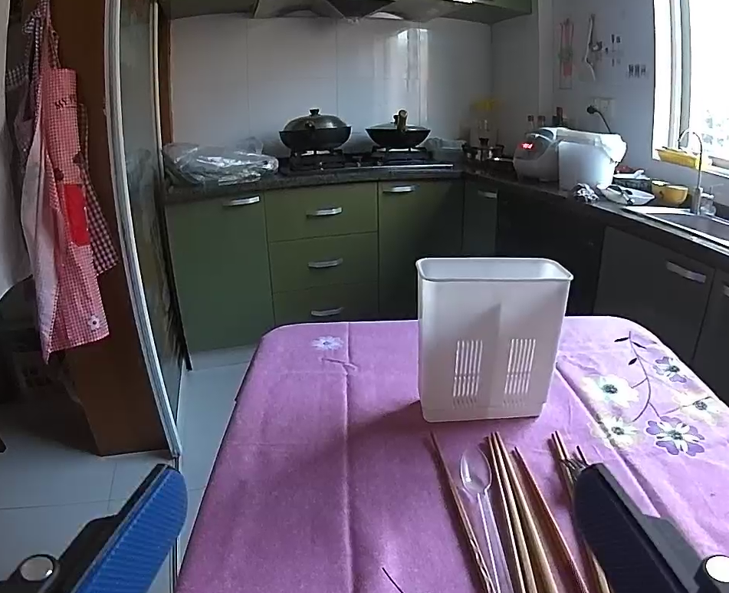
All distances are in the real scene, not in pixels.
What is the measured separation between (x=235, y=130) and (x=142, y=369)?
1339mm

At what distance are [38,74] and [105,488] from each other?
1.27 metres

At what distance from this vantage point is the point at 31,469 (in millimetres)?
1318

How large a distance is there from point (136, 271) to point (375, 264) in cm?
108.2

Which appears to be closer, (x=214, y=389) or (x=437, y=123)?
(x=214, y=389)

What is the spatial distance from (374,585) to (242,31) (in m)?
2.39

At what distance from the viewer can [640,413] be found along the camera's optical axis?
46.0cm

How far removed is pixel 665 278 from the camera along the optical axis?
1016 millimetres

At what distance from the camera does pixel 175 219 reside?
5.750 feet

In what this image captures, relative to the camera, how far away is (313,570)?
301 mm

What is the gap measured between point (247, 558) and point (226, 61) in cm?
228.7

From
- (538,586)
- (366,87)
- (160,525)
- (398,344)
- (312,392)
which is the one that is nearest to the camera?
(160,525)

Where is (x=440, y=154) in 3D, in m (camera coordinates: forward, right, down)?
(2.388, 0.393, -0.751)

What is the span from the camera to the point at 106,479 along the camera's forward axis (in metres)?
1.32

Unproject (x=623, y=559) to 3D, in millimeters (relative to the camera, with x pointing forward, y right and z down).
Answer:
(75, 53, 53)

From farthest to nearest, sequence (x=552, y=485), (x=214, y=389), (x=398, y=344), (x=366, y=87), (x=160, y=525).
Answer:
(x=366, y=87)
(x=214, y=389)
(x=398, y=344)
(x=552, y=485)
(x=160, y=525)

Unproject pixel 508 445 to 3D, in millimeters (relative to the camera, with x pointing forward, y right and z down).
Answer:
(428, 141, 143)

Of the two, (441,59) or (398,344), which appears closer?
(398,344)

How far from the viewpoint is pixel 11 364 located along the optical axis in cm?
169.2

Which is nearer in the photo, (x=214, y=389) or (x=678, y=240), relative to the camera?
(x=678, y=240)

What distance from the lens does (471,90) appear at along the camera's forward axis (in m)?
2.45

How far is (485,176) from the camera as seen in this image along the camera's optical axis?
183.5cm

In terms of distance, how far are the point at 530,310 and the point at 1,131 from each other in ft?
4.37
